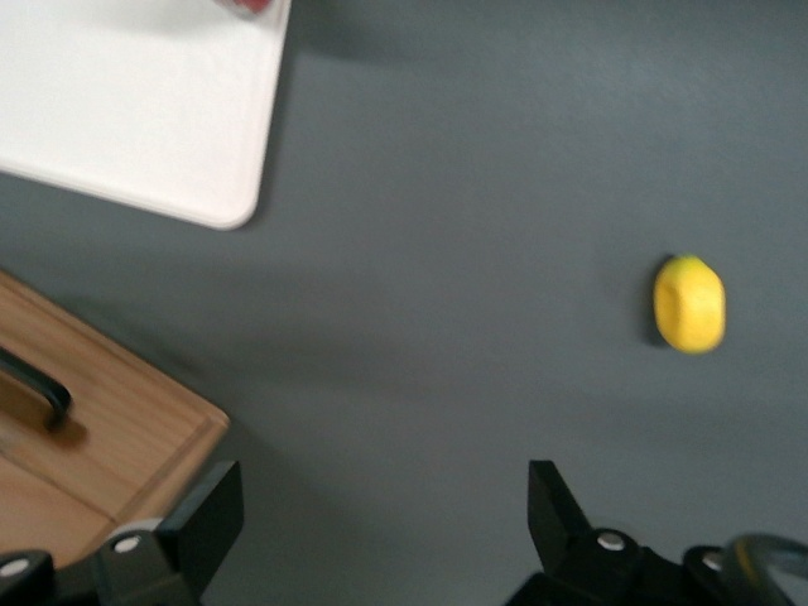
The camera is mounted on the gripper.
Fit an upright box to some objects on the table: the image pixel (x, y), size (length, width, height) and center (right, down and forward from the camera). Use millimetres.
- yellow lemon: [689, 298], [79, 44, 53], [244, -2, 419] mm

